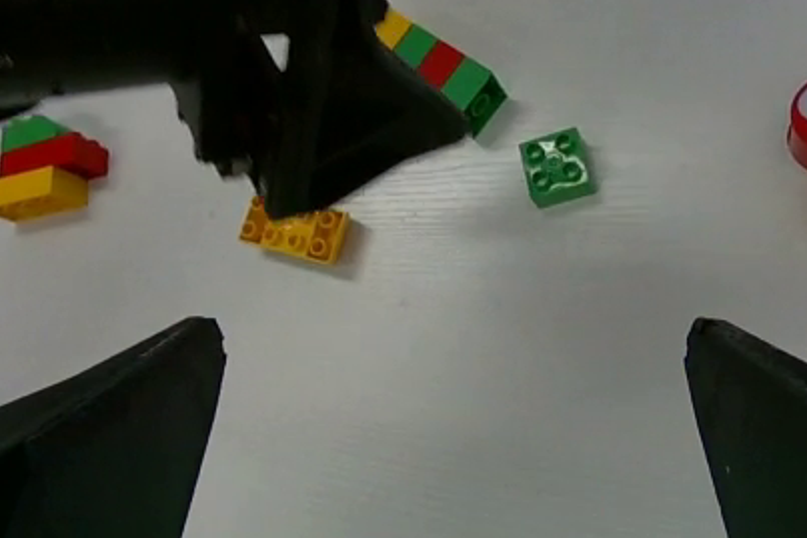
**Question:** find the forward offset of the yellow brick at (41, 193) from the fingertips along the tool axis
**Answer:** 26.0 centimeters

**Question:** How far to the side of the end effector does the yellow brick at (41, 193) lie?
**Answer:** left by 26.3 centimeters

